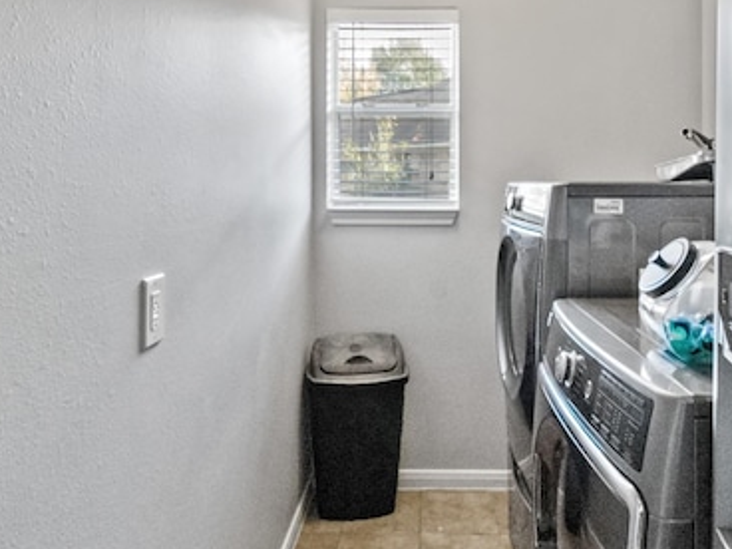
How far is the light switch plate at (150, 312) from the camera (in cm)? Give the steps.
Edge pixels: (152, 274), (151, 349)
Actual size ≈ 13.4 cm
Size in pixels = √((152 − 151)² + (349 − 274)²) = 75 px
Focal length ≈ 710 px
Distance from the camera = focal length × actual size / size in pixels = 710 × 13.4 / 75 = 126.9 cm
